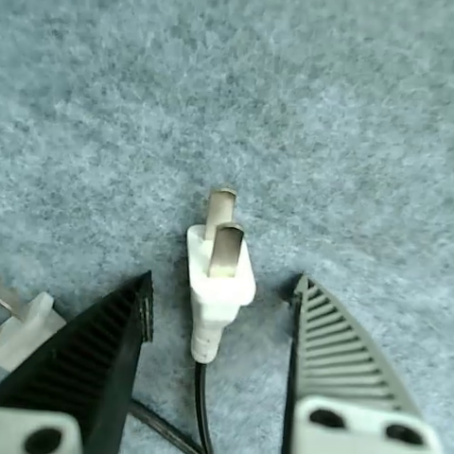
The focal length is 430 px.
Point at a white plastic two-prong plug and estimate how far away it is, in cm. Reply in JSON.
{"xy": [220, 271], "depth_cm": 9.9}
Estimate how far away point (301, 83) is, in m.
0.095
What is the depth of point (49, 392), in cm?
8.5
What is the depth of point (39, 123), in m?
0.099
